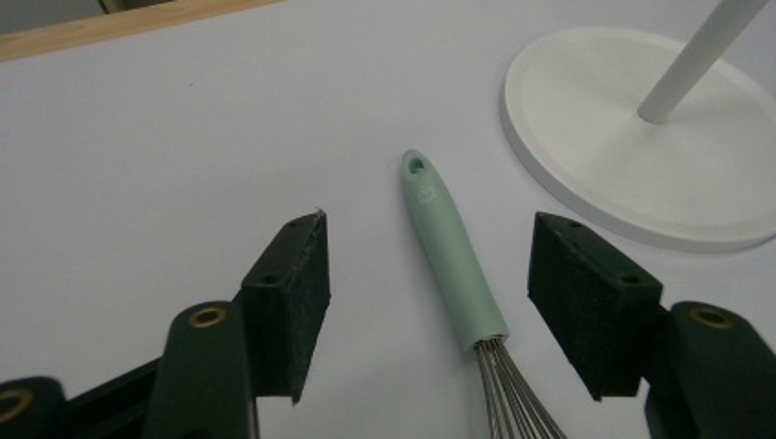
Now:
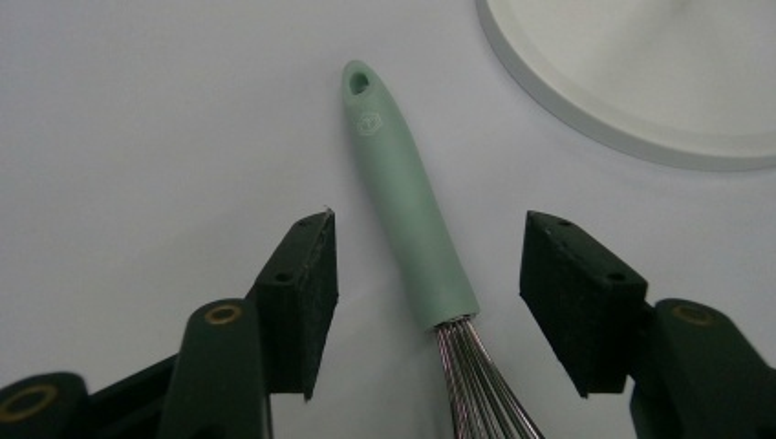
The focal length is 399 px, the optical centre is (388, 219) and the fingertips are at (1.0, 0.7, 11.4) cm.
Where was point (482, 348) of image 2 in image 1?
[511, 361]
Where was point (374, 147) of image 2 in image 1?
[430, 212]
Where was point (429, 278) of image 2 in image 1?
[469, 306]
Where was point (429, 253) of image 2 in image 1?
[469, 288]
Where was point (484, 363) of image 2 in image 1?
[513, 372]
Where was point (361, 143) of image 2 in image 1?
[419, 210]
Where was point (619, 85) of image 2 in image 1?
[611, 183]
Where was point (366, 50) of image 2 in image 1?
[419, 144]
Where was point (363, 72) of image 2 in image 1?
[419, 158]
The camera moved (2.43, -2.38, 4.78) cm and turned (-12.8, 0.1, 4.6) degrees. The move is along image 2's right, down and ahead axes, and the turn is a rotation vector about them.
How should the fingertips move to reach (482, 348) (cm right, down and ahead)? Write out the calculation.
Same point in image 1: (511, 361)
Lens distortion: small
Corrected for the turn = (511, 361) rotated by (12.8, -0.1, -4.6) degrees = (511, 257)
Shift in y = 257 - 348 = -91 px
Pixels from centre = 257 - 219 = 38 px
Depth = (focal length × move down - pixels from centre × move ahead) / shift = (399 × (-2.38) - 38 × 4.78) / (-91) = (-949.62 - 181.64) / (-91) = -1131.26 / (-91) = 12.4 cm
Right of the camera = (x - centre x) × depth / focal length = (482 - 388) × 12.4 / 399 = 2.9 cm
Down from the camera = (y - centre y) × depth / focal length = (348 - 219) × 12.4 / 399 = 4.0 cm
From the fingertips = (right, down, depth) - fingertips = (2.9, 4.0, 12.4) - (1.0, 0.7, 11.4) = (1.9, 3.3, 1.0) cm
Would the fingertips close on that exact spot? no
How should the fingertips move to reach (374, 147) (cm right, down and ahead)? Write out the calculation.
Same point in image 1: (430, 212)
Lens distortion: small
Corrected for the turn = (430, 212) rotated by (12.8, -0.1, -4.6) degrees = (426, 118)
Shift in x = 426 - 374 = 52 px
Pixels from centre = 426 - 388 = 38 px
Depth = (focal length × move right - pixels from centre × move ahead) / shift = (399 × 2.43 - 38 × 4.78) / 52 = (969.57 - 181.64) / 52 = 787.93 / 52 = 15.2 cm
Right of the camera = (x - centre x) × depth / focal length = (374 - 388) × 15.2 / 399 = -0.5 cm
Down from the camera = (y - centre y) × depth / focal length = (147 - 219) × 15.2 / 399 = -2.7 cm
From the fingertips = (right, down, depth) - fingertips = (-0.5, -2.7, 15.2) - (1.0, 0.7, 11.4) = (-1.5, -3.4, 3.8) cm
Would the fingertips close on that exact spot? no
